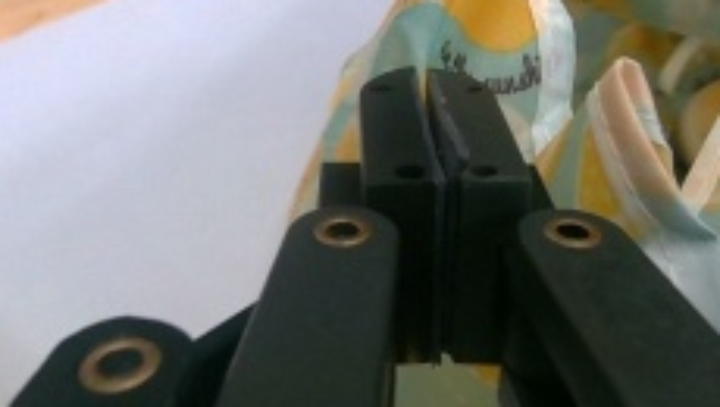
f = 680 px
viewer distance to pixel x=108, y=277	28 cm
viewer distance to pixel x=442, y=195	9 cm
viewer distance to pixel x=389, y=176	9 cm
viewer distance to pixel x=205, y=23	39 cm
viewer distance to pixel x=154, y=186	32 cm
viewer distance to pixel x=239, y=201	32 cm
